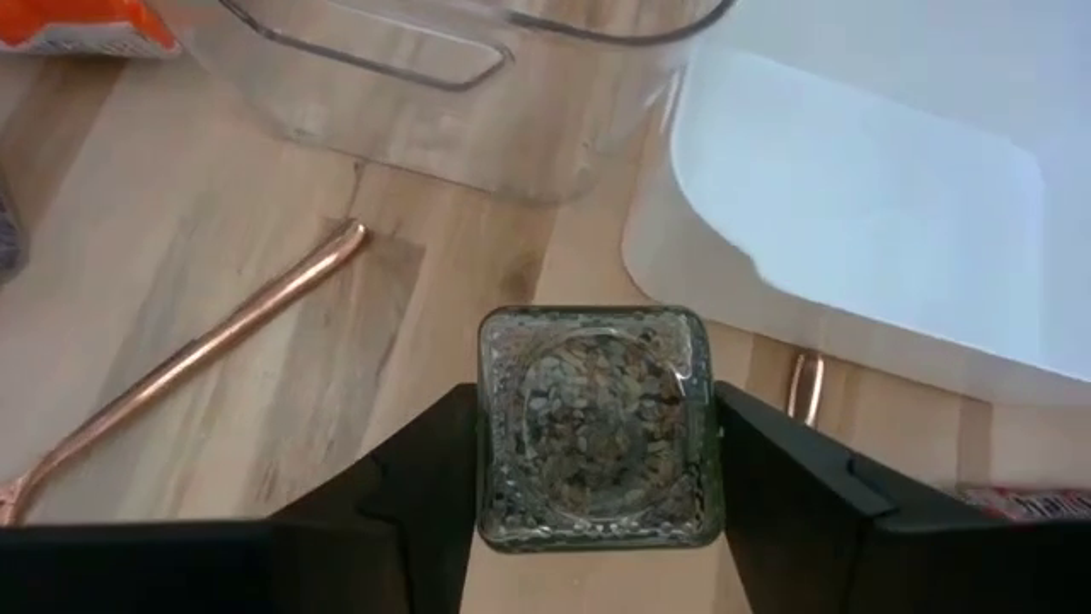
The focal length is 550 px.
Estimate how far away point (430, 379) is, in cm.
19.7
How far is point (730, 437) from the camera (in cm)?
9.3
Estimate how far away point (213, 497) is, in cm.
17.9
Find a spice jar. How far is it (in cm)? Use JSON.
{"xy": [600, 434], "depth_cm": 9.3}
